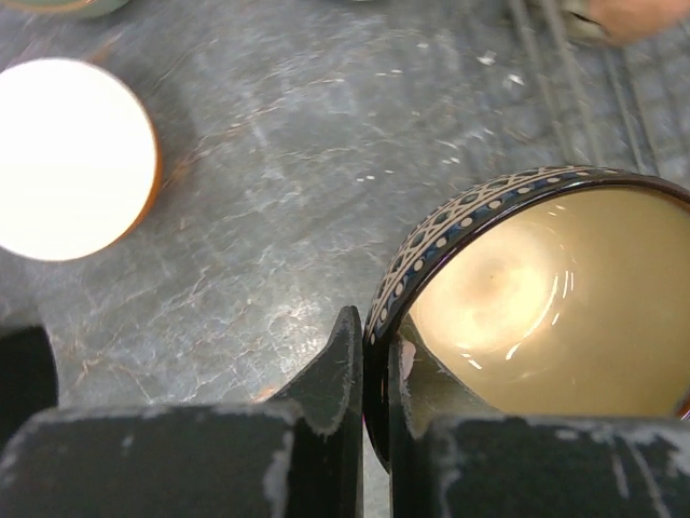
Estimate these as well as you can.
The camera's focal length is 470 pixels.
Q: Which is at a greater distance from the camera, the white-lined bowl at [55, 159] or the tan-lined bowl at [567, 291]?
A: white-lined bowl
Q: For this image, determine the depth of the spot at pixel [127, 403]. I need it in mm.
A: 341
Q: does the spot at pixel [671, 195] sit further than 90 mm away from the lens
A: yes
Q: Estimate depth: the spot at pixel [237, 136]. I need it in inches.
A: 13.2
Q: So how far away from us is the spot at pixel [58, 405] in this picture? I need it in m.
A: 0.344
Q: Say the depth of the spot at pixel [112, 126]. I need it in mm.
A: 285
